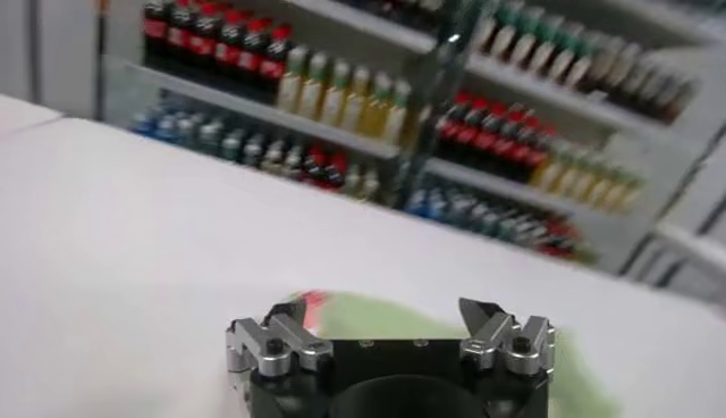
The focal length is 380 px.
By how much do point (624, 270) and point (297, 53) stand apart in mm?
1440

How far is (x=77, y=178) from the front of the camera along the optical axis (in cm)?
39.8

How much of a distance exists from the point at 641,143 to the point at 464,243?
4.619 feet

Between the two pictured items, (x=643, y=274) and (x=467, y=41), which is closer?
(x=467, y=41)

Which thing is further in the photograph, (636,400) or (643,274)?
(643,274)

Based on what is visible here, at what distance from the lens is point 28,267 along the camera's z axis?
0.286 m

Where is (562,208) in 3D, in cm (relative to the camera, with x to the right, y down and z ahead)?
(75.7, -2.5, 141.7)

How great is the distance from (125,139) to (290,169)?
0.806 m

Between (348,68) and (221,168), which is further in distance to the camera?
(348,68)

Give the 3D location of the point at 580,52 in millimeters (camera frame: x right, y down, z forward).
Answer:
(733, -547, 1252)

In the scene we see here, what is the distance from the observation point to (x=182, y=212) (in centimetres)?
41.0

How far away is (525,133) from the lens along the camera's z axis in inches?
52.62

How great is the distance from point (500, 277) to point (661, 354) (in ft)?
0.752

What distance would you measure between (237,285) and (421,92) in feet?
3.328

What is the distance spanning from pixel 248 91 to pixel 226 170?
81.3cm

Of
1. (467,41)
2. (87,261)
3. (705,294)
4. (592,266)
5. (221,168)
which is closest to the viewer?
(87,261)

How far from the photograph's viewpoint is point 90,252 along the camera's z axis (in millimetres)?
318

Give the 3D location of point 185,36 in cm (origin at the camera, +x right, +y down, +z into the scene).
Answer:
(-54.2, -54.1, 113.1)

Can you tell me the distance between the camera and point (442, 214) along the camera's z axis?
1.441 metres

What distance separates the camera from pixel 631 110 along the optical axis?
135.4 cm

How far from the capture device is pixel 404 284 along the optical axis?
438 mm

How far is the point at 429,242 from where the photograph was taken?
1.833 ft

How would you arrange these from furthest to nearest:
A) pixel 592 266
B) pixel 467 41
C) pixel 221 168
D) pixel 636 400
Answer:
pixel 592 266
pixel 467 41
pixel 221 168
pixel 636 400
